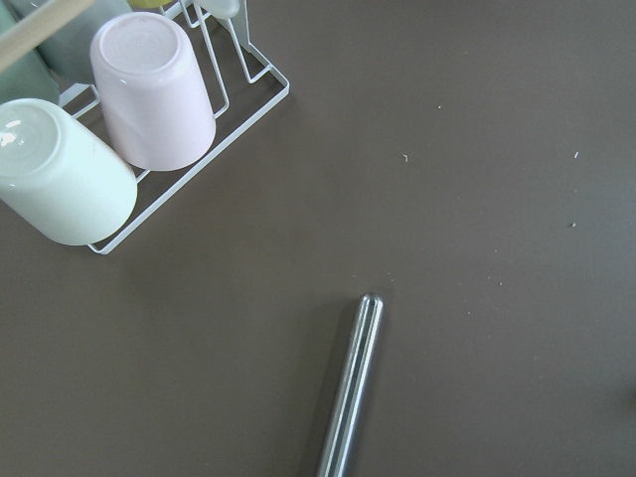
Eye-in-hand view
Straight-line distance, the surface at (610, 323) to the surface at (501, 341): 11.2 cm.
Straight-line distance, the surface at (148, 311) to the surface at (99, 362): 5.6 cm.
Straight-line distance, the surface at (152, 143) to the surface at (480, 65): 34.1 cm.
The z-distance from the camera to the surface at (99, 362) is 38.8 cm.
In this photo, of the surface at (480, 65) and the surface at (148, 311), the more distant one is the surface at (480, 65).
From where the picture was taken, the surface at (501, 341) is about 42.6 cm away.
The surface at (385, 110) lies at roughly 45.2 cm from the camera.
